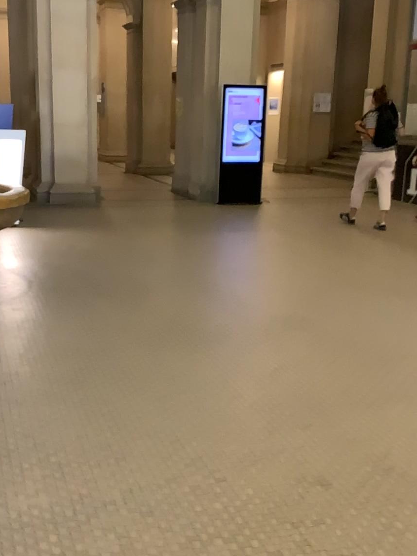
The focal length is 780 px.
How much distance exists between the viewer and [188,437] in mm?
3512

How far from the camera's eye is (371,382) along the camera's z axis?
4.30 meters

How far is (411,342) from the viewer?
5.07m

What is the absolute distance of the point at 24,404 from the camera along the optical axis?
12.6 feet

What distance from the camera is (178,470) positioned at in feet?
10.4

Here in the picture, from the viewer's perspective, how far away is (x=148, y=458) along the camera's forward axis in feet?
10.7

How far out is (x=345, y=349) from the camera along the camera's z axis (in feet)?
15.9

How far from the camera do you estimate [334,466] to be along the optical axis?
129 inches

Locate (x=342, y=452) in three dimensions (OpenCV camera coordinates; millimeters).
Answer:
(580, 757, 3410)

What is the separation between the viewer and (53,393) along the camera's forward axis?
3.99 m
